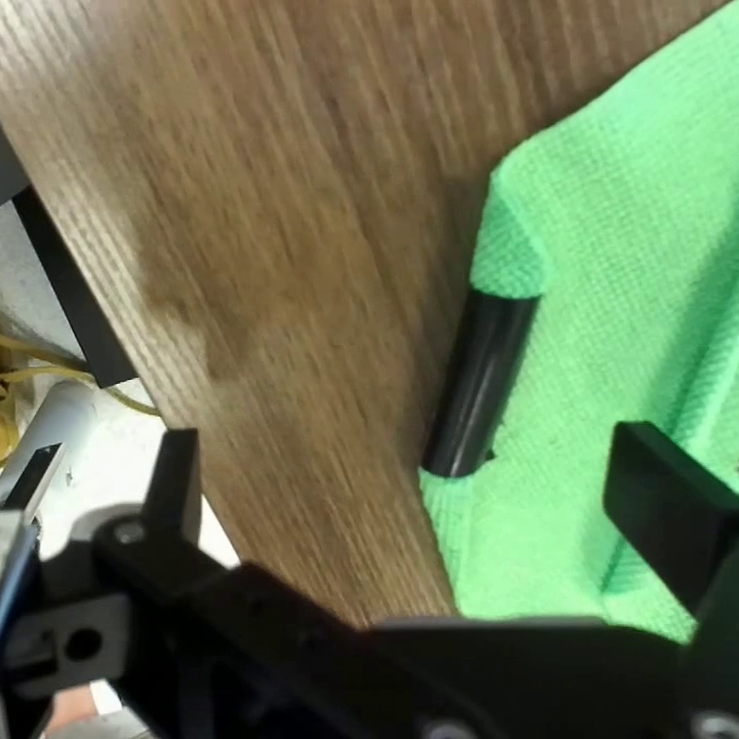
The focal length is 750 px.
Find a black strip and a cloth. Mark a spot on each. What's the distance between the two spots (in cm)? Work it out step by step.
Black strip: pixel (488, 345), depth ≈ 17.5 cm
Cloth: pixel (734, 183), depth ≈ 17.0 cm
Difference across the image ≈ 6.5 cm
Depth difference = 17.5 - 17.0 = 0.5 cm
Total distance = √(difference across the image² + depth difference²) = √(6.5² + 0.5²) = 6.5 cm
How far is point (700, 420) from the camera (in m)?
0.188
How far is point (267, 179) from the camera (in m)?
0.171
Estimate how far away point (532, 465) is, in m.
0.200
